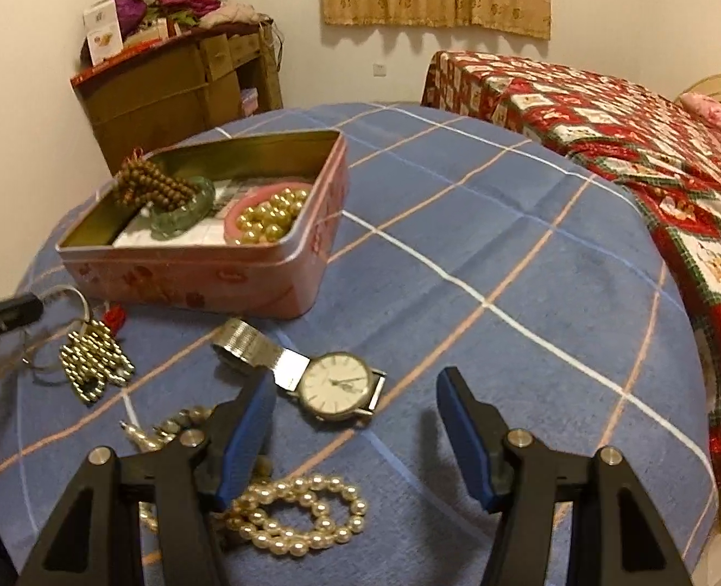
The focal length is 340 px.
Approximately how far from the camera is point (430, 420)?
12.9cm

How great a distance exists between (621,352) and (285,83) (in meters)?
2.38

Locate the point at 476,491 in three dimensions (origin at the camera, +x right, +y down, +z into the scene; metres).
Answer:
(0.029, 0.050, 0.069)

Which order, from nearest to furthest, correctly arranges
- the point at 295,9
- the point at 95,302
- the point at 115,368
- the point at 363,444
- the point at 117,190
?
1. the point at 363,444
2. the point at 115,368
3. the point at 95,302
4. the point at 117,190
5. the point at 295,9

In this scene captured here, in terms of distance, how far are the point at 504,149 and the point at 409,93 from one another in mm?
2097

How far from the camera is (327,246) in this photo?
0.20 metres

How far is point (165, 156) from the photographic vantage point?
26.4 centimetres

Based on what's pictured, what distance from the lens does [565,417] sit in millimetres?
117

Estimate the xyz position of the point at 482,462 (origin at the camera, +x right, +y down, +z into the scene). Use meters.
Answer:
(0.030, 0.042, 0.070)

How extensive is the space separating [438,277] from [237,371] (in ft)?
0.39

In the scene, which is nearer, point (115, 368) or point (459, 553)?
point (459, 553)

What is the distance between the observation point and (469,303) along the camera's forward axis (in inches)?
6.67

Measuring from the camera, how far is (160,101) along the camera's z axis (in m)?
0.91

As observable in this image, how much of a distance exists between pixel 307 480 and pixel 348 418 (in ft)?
0.11

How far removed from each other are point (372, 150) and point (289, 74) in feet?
6.86

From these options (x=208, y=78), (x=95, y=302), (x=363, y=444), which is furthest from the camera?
(x=208, y=78)

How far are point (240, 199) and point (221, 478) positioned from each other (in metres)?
0.24

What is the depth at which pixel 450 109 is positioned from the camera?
3.333 ft

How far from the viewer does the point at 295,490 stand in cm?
10.2

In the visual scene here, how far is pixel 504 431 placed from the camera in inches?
3.11

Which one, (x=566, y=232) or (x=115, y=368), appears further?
(x=566, y=232)

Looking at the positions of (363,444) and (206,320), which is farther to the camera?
(206,320)

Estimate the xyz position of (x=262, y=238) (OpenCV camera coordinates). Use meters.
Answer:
(-0.060, -0.034, 0.196)
